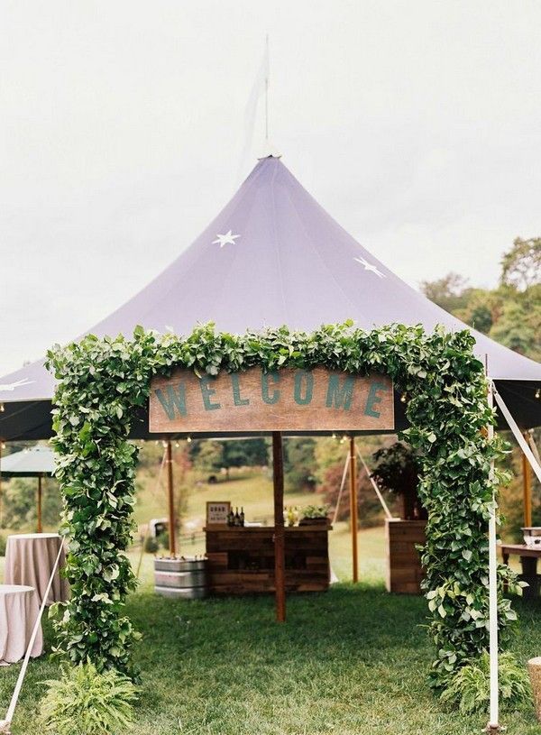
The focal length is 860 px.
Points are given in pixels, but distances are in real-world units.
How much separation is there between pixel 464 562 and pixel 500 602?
376mm

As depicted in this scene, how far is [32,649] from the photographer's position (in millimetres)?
7199

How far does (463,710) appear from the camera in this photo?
17.5 feet

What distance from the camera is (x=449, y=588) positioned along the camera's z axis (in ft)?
18.4

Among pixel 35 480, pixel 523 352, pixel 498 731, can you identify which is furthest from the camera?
pixel 35 480

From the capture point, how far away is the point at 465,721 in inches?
206

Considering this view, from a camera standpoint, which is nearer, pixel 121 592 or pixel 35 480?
pixel 121 592

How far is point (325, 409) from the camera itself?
579 cm

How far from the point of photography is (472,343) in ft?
18.9

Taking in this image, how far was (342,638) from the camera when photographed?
25.9ft

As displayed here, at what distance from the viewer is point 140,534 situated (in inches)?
751

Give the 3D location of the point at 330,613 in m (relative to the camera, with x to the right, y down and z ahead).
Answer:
(0.64, 2.64, 9.20)

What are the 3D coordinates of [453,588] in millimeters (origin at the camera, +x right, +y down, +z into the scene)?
(1195, 1439, 5594)

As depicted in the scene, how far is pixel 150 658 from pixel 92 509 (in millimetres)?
2182

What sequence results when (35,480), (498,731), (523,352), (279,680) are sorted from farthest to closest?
(35,480), (523,352), (279,680), (498,731)

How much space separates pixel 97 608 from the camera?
5.55 metres

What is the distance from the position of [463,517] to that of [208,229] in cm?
407

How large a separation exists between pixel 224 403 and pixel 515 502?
10.4 metres

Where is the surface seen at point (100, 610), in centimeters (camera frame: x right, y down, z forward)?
(-110, 157, 555)

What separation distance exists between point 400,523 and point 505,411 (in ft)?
15.4

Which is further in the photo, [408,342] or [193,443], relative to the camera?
[193,443]

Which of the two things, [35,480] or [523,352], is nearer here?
[523,352]

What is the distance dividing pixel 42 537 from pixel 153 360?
4425 millimetres
